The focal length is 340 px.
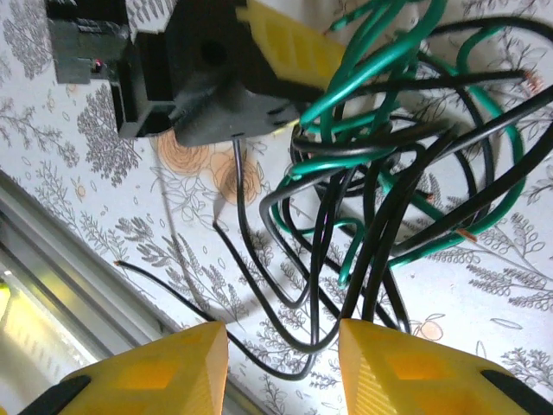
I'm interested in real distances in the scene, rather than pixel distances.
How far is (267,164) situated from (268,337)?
9.8 centimetres

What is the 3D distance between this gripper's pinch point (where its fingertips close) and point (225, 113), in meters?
0.064

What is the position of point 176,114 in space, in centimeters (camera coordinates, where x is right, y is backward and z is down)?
(-3.2, -10.5, -2.9)

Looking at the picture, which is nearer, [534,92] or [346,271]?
[534,92]

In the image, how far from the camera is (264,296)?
188mm

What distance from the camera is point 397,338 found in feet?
0.251

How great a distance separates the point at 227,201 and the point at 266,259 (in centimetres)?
3.8

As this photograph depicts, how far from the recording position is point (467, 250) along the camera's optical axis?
140 millimetres

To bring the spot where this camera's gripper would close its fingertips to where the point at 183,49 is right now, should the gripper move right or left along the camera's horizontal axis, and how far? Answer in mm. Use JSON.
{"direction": "left", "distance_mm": 24}

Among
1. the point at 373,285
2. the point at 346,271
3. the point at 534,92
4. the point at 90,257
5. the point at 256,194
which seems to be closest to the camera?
the point at 373,285

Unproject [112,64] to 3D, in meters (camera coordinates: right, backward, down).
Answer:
(-0.051, -0.103, -0.044)

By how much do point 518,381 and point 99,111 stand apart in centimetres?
24.1

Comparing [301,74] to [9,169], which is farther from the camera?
[9,169]

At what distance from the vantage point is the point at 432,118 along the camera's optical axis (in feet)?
0.447

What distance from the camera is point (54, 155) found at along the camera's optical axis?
0.243 m

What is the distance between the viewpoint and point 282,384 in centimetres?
19.4

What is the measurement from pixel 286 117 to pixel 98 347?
0.841ft

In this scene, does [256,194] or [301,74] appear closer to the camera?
[301,74]

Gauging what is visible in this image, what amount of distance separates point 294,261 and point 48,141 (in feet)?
0.668

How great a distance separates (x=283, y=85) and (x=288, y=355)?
5.98 inches

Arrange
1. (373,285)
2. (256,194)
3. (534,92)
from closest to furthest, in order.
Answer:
(373,285), (534,92), (256,194)

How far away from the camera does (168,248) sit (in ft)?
0.696

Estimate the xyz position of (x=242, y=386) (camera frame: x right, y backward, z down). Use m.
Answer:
(-0.023, -0.208, 0.111)

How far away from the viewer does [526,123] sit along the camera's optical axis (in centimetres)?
12.4

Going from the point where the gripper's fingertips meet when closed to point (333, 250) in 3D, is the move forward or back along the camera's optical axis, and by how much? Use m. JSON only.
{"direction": "forward", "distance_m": 0.072}

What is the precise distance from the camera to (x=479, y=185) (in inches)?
5.28

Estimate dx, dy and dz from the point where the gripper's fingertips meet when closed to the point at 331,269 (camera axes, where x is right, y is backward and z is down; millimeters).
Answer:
(25, -75, -5)
